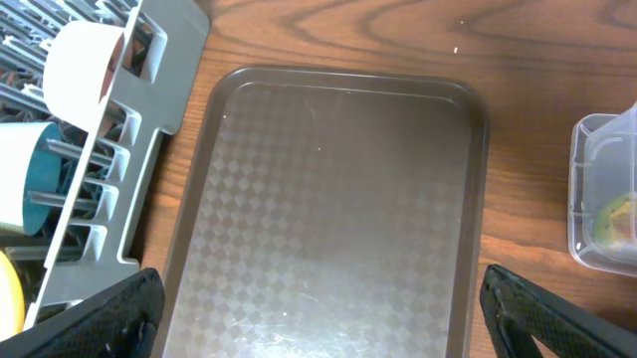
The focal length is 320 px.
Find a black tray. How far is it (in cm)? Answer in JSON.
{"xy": [323, 269], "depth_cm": 32.2}
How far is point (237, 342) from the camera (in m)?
0.323
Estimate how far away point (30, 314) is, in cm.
26.1
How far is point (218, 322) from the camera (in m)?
0.331
